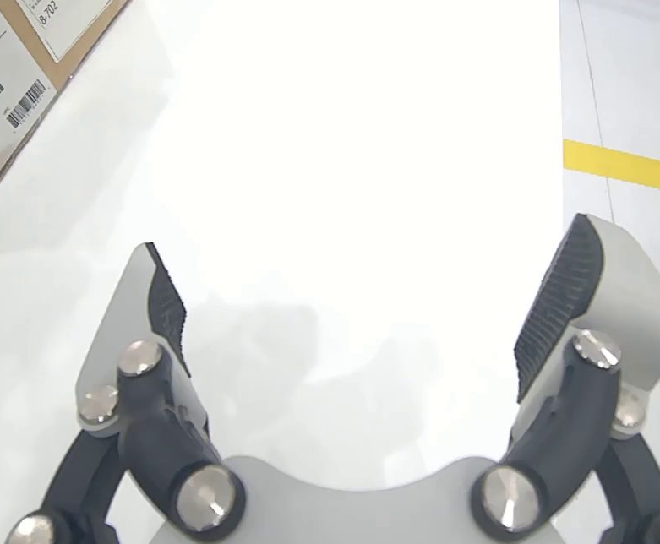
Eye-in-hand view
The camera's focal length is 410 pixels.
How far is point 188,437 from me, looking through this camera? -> roughly 76 mm
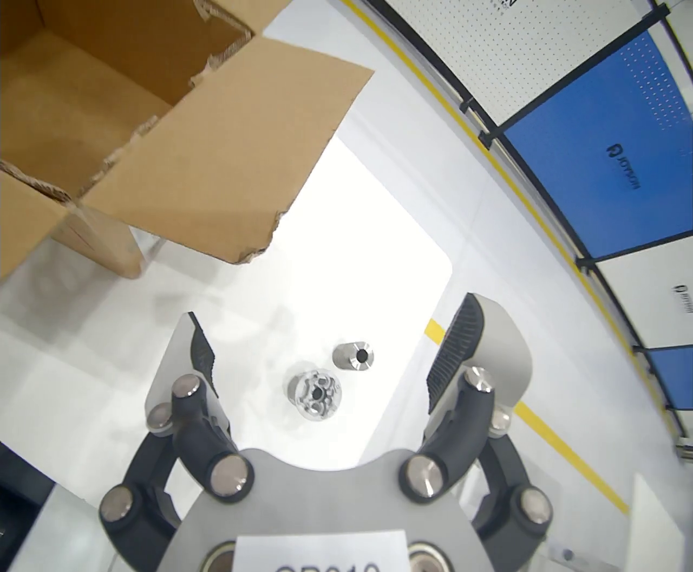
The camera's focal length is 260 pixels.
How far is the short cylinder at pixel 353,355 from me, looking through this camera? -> roughly 326 mm
